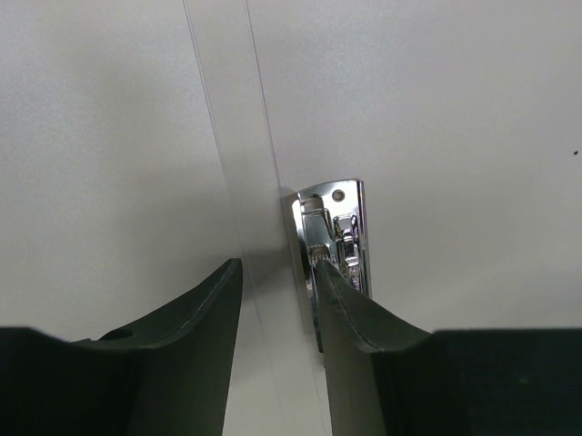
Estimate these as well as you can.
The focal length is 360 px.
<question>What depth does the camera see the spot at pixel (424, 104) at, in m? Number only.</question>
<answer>0.156</answer>
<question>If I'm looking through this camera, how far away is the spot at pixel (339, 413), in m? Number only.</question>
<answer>0.079</answer>
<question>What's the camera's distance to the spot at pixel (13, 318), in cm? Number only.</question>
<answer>14.2</answer>
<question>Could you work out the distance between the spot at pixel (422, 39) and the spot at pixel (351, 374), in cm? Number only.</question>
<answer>13.9</answer>
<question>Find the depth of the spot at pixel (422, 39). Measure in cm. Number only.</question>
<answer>14.6</answer>
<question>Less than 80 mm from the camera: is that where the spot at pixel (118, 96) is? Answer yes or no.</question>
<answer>No.</answer>
